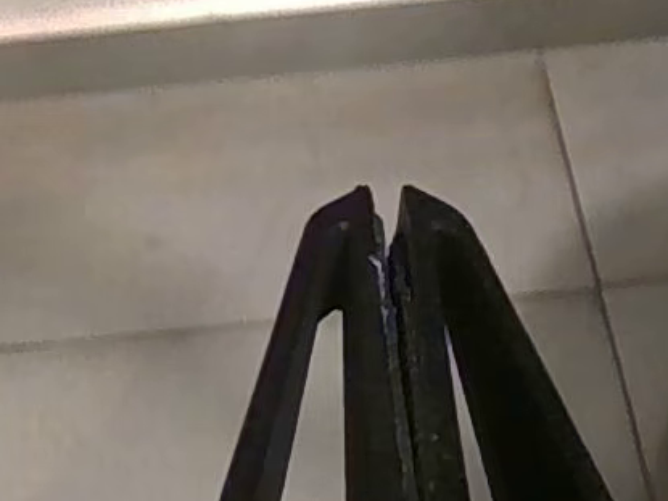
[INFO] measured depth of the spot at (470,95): 90.1cm
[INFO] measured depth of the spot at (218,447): 73.6cm
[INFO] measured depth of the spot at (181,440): 74.7cm
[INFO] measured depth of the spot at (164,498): 72.5cm
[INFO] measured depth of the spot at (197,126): 88.9cm
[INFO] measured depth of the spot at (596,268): 81.1cm
